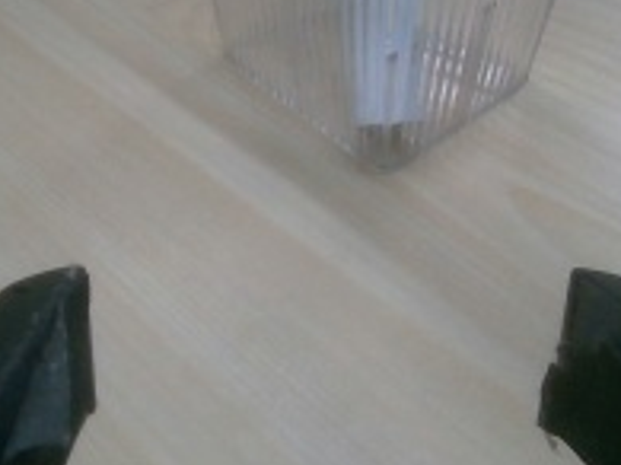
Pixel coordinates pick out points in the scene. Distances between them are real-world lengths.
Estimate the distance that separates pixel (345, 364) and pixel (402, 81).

8.7 centimeters

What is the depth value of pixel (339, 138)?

25.3 centimeters

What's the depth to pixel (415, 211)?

23.6 centimeters

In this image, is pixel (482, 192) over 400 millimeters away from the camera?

no

